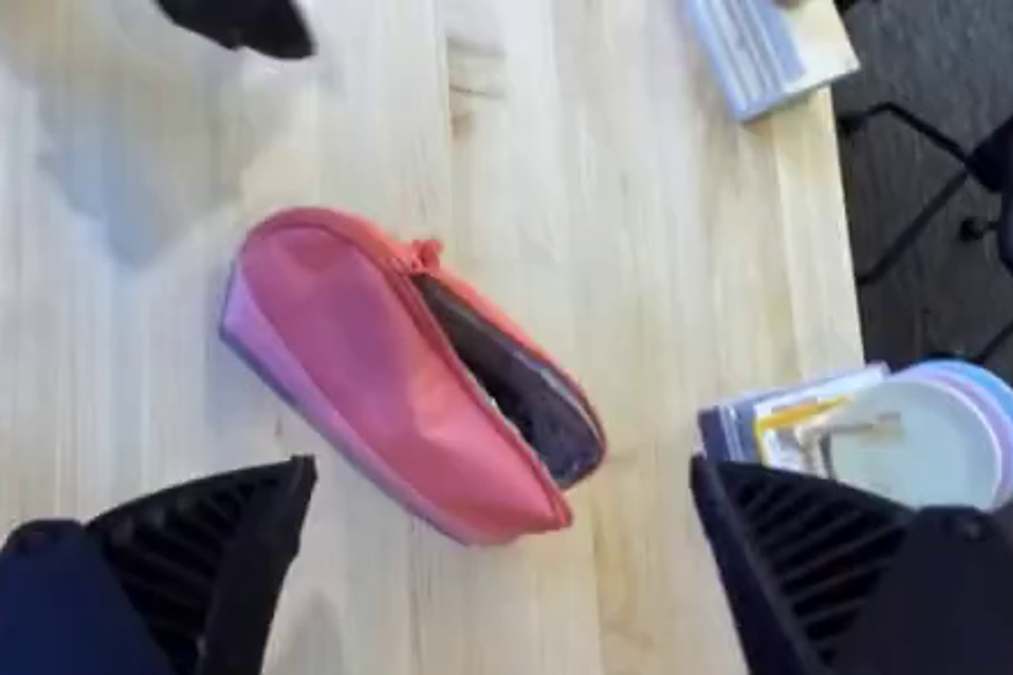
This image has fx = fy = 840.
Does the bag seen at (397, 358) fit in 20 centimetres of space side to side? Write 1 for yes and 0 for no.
1
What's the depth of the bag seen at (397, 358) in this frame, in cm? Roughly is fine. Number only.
43
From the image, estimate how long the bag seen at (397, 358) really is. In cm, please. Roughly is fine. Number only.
23
